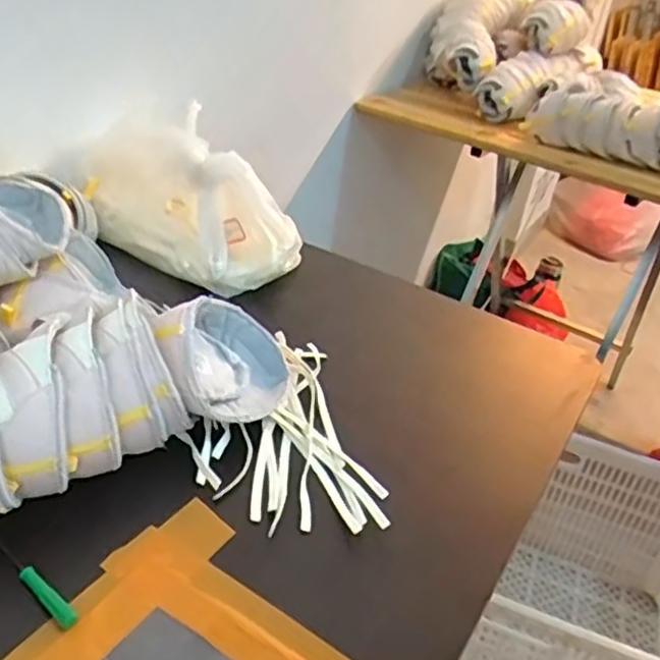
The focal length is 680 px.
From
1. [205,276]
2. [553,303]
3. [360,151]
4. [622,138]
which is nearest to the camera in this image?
[205,276]

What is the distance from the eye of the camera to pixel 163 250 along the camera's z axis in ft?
2.42

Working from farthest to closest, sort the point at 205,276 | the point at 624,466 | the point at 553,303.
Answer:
the point at 553,303 > the point at 624,466 > the point at 205,276

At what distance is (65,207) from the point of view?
69.4 centimetres

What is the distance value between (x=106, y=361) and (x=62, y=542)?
0.27m

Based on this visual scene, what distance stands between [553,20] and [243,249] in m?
1.04

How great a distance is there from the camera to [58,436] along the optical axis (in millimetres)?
416

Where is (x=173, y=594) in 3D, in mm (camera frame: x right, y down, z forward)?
(-94, 159, 407)

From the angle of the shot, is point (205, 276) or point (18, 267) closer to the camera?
point (18, 267)

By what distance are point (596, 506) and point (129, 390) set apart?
1129 mm

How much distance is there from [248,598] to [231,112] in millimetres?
983

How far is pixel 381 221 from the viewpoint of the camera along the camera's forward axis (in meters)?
1.54

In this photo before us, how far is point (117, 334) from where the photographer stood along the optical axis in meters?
0.46

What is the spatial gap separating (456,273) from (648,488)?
98.4cm

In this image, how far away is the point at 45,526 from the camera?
2.015ft

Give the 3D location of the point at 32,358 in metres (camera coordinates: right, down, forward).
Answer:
(-0.184, 0.017, 0.417)

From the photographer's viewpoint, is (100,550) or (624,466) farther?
(624,466)

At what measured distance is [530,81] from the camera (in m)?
1.29

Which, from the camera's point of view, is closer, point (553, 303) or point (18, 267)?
point (18, 267)

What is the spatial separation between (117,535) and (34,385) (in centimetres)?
27.4

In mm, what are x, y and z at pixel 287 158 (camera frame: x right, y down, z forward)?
(-78, -317, 1248)

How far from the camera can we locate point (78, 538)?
2.045 ft

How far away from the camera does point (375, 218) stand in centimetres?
152.7
